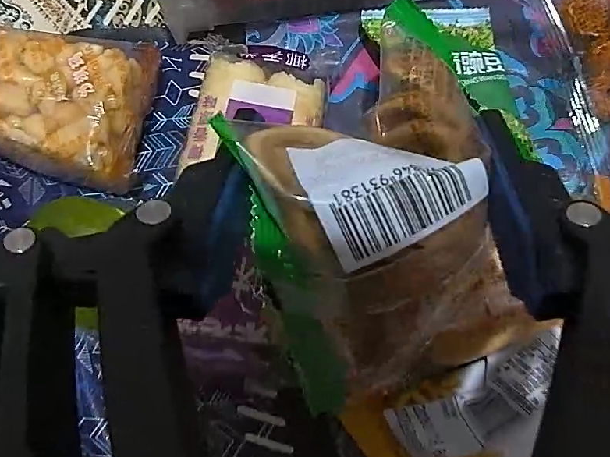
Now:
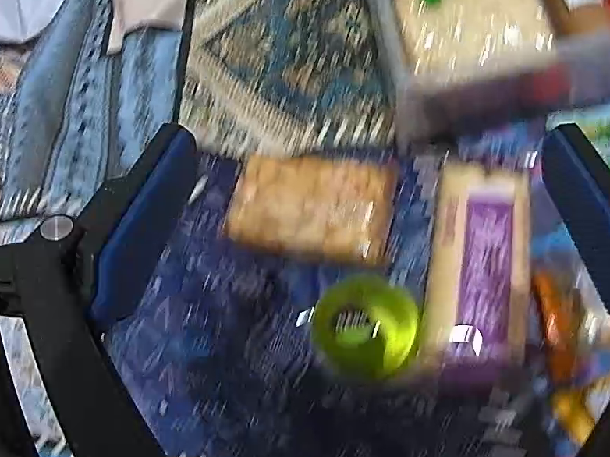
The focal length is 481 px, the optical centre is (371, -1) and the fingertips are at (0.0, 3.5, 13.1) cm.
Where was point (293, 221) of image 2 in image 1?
[20, 113]
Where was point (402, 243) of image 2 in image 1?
[156, 157]
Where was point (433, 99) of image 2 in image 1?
out of view
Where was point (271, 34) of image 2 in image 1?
out of view
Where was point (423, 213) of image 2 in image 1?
[189, 120]
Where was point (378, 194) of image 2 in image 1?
[117, 85]
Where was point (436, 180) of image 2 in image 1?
[204, 75]
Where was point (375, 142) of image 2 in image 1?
[150, 28]
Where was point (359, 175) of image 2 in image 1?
[97, 58]
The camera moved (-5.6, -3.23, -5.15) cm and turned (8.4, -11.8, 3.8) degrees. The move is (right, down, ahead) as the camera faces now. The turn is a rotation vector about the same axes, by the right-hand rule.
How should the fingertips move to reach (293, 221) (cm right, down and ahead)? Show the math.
In image 1: (20, 113)
Lens distortion: too large to triangulate
Depth by eye ≈ 19.8 cm
Right of the camera ≈ -3.5 cm
Down from the camera ≈ 10.0 cm
Offset = (right, down, depth) − fingertips = (-3.5, 10.0, 19.8) − (0.0, 3.5, 13.1) = (-3.5, 6.5, 6.7) cm
Between the fingers? no
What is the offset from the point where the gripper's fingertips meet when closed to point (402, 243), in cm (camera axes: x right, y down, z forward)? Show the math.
In image 1: (156, 157)
Lens distortion: too large to triangulate
Depth by eye ≈ 21.0 cm
Right of the camera ≈ 1.5 cm
Down from the camera ≈ 11.8 cm
Offset = (right, down, depth) − fingertips = (1.5, 11.8, 21.0) − (0.0, 3.5, 13.1) = (1.5, 8.3, 7.9) cm
Between the fingers? no
